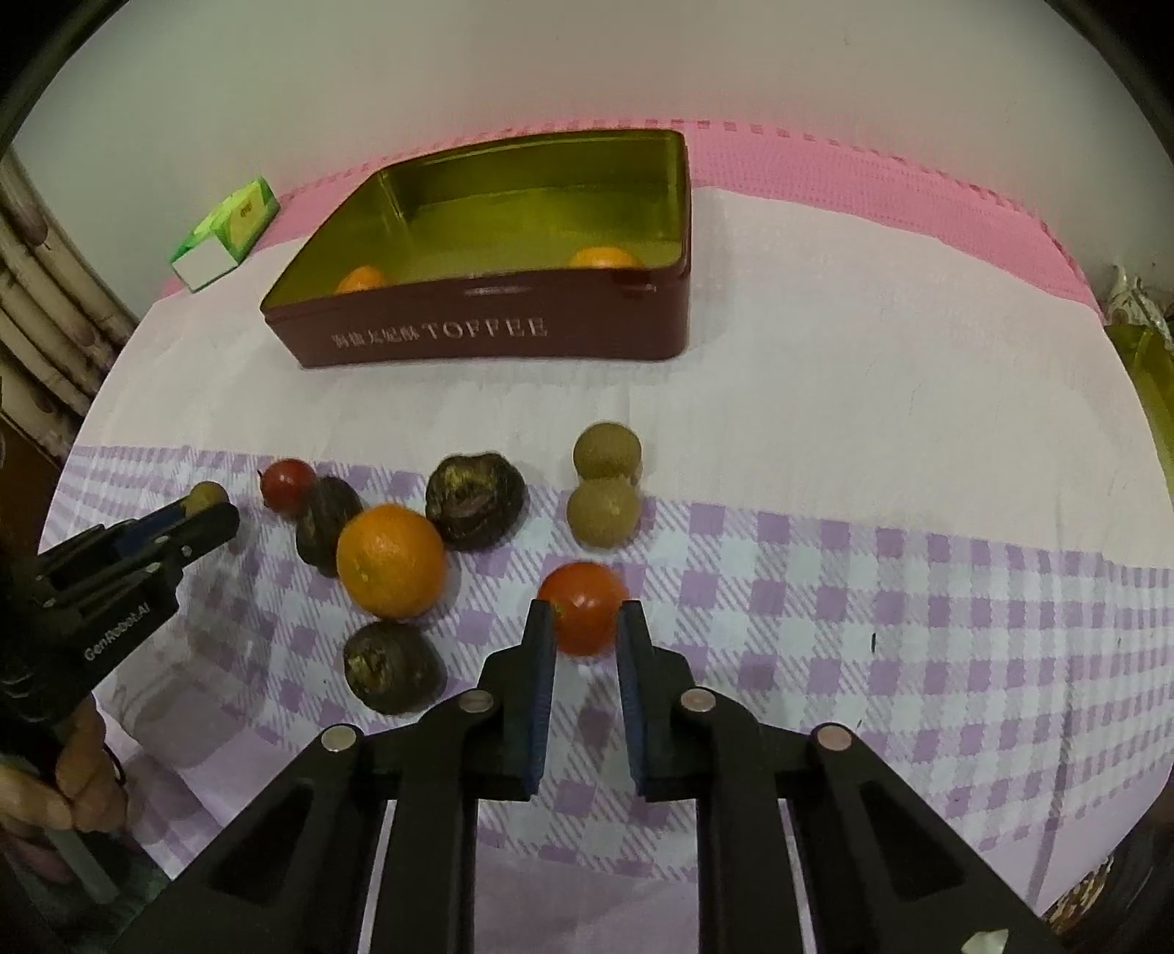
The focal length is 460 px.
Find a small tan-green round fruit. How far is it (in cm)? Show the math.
Position in the image: (605, 508)
Edges: (566, 512), (640, 512)
Span in the image = 640 - 566 = 74 px
Real span ≈ 2.5 cm
Depth = focal length * real span / span in the image = 460 * 2.5 / 74 = 15.5 cm
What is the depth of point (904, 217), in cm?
23.8
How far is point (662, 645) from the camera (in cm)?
14.6
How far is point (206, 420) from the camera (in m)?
0.24
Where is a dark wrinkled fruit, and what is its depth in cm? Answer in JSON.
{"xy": [475, 498], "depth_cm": 15.6}
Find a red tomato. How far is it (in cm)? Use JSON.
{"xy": [585, 594], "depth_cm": 13.3}
